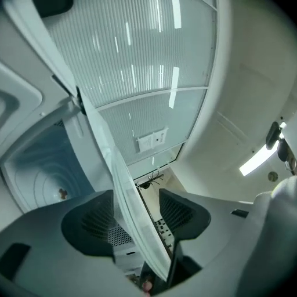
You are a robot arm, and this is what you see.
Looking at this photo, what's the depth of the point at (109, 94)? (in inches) Around 22.4in
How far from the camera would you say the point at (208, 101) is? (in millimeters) Around 1193mm
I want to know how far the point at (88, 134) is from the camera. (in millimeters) Around 87mm
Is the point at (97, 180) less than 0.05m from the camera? No
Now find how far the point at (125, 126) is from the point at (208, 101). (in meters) Around 1.358m
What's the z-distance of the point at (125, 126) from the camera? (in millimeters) Around 871mm
